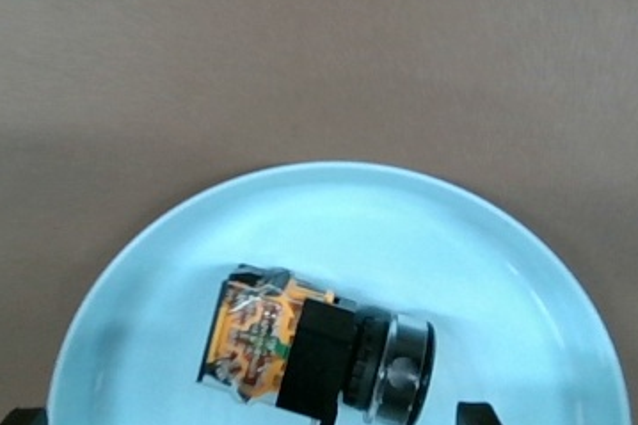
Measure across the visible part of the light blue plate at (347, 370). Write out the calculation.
Real size ≈ 17.8 cm
Edge pixels: (55, 370), (619, 370)
Size in the image = 619 − 55 = 564 px
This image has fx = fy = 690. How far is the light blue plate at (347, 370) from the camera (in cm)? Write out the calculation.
Distance = focal length × real size / size in the image = 690 × 17.8 / 564 = 21.8 cm
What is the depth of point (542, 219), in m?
0.231
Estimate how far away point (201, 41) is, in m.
0.230
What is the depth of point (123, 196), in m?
0.234
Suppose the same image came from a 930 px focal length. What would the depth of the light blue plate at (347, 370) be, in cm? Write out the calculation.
Distance = focal length × real size / size in the image = 930 × 17.8 / 564 = 29.4 cm
